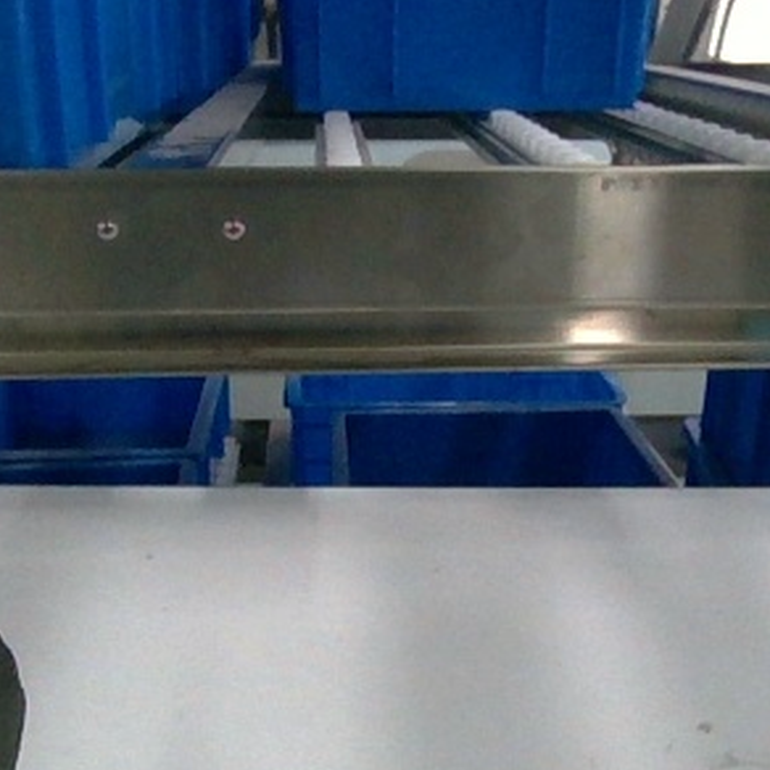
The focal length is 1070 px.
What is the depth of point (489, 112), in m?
0.98
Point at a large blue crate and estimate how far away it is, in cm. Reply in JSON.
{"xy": [417, 6], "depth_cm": 93.0}
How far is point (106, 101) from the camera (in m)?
0.60
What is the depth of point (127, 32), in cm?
67.4
